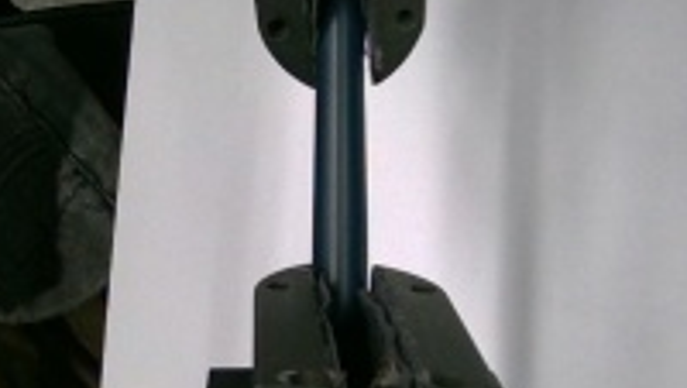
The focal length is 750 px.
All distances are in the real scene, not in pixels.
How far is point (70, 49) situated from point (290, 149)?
16.8 centimetres

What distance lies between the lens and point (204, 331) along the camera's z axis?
20.1 centimetres

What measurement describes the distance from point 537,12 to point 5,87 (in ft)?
0.712

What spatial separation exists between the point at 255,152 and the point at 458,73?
6.0cm

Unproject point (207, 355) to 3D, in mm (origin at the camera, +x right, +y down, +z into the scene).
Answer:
(-37, 44, 199)

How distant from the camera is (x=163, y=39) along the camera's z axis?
0.739 ft

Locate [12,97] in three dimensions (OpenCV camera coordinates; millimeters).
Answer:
(-140, -41, 306)

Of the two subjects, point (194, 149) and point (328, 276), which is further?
point (194, 149)

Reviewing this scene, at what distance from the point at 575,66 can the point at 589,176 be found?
3.0cm

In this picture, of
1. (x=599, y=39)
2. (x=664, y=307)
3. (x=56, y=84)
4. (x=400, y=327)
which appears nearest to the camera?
(x=400, y=327)

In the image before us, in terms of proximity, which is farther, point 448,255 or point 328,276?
point 448,255

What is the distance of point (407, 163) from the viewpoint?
208 mm

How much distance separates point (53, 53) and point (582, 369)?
0.253m

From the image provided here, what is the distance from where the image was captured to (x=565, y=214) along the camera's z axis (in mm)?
200

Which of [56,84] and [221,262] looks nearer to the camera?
[221,262]

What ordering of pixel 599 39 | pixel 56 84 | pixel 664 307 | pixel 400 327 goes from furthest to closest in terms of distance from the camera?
pixel 56 84 → pixel 599 39 → pixel 664 307 → pixel 400 327

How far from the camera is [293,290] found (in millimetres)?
95

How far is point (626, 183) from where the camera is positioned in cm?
20.0

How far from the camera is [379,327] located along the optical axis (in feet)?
0.287

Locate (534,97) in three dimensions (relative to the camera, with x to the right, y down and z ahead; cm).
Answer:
(5.0, -2.5, 20.9)

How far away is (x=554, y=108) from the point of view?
20.7 cm

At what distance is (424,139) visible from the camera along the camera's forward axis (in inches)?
8.23

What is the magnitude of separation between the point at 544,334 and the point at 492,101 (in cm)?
6.4
